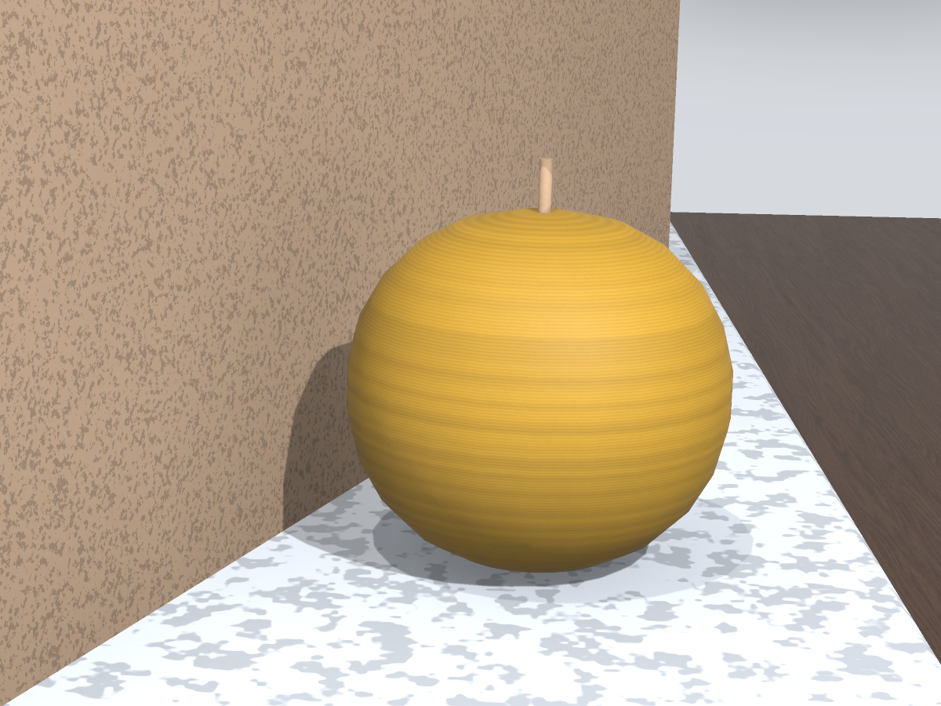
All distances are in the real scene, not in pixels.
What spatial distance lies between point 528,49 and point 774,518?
0.154 meters

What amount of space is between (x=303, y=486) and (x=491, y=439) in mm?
74

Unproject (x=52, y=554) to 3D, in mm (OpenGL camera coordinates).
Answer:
(-68, -33, -326)

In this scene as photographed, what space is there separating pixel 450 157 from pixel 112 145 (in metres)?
0.152

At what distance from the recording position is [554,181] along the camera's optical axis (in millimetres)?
546

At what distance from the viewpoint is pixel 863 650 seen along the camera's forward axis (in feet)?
1.145

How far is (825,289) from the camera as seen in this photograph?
4.158 metres

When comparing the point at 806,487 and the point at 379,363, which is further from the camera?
the point at 806,487

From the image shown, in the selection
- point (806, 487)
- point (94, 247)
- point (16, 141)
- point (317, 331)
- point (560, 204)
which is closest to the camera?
point (16, 141)

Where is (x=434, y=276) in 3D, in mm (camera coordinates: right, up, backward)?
(-7, 14, -364)

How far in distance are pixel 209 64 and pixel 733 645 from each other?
0.456 ft

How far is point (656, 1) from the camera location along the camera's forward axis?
62.1cm

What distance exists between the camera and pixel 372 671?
33.4cm

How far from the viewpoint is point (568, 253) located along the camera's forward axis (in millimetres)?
361

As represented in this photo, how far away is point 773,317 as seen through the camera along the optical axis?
152.25 inches

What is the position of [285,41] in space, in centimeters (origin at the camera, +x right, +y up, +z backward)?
(-3.6, 6.0, -38.5)

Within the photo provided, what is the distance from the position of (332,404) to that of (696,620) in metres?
0.101

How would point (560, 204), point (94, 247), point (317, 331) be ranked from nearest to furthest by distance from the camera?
1. point (94, 247)
2. point (317, 331)
3. point (560, 204)

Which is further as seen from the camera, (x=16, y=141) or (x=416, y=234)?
(x=416, y=234)

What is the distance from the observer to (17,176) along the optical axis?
0.305 meters

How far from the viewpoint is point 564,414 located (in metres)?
0.350

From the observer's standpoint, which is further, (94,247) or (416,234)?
(416,234)

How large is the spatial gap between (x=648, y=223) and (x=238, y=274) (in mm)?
280
